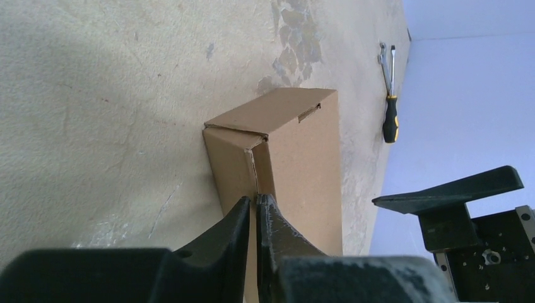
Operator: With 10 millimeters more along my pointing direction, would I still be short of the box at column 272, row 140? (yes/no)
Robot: Yes.
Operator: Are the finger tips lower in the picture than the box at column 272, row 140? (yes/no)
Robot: Yes.
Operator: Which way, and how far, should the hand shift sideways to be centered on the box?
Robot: My estimate is 8 millimeters to the right.
